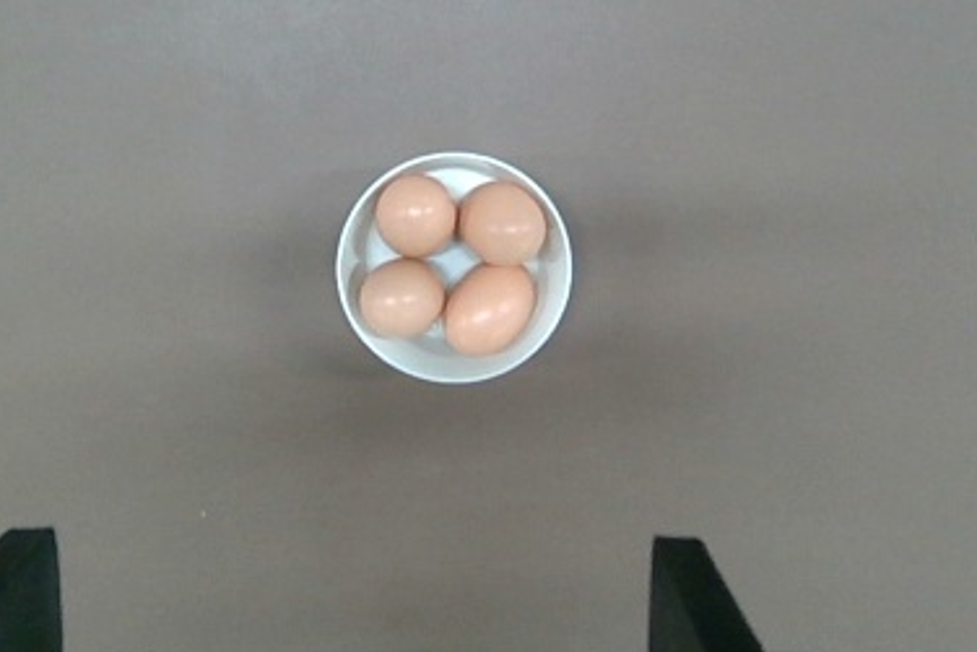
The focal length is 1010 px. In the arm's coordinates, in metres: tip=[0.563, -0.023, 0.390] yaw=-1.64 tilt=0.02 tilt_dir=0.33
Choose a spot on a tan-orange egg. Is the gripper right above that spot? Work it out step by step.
Tan-orange egg: at (404, 292)
Where the gripper would land: (406, 241)
Error right in the picture ~ -0.001 m
Error up in the picture ~ -0.026 m
Picture right, in the arm's axes = (cos(yaw), sin(yaw)) = (cos(-1.64), sin(-1.64)) = (-0.069, -0.998)
Picture up, in the arm's axes = (-sin(yaw), cos(yaw)) = (0.998, -0.069)
Move = error right * picture right + error up * picture up = -0.001 * (-0.069, -0.998) + (-0.026) * (0.998, -0.069) = (-0.026, 0.003) m
Goal = tip + move = (0.563, -0.023) + (-0.026, 0.003) = (0.537, -0.020) m
Length of the move = sqrt((-0.026)**2 + 0.003**2) = 0.026 m
Lined up (within 0.02 m)? 0.026 >= 0.02, so no
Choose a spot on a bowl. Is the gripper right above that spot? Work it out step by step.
Bowl: at (427, 357)
Where the gripper would land: (406, 241)
Error right in the picture ~ 0.009 m
Error up in the picture ~ -0.064 m
Picture right, in the arm's axes = (cos(yaw), sin(yaw)) = (cos(-1.64), sin(-1.64)) = (-0.069, -0.998)
Picture up, in the arm's axes = (-sin(yaw), cos(yaw)) = (0.998, -0.069)
Move = error right * picture right + error up * picture up = 0.009 * (-0.069, -0.998) + (-0.064) * (0.998, -0.069) = (-0.064, -0.005) m
Goal = tip + move = (0.563, -0.023) + (-0.064, -0.005) = (0.499, -0.028) m
Length of the move = sqrt((-0.064)**2 + (-0.005)**2) = 0.064 m
Lined up (within 0.02 m)? 0.064 >= 0.02, so no
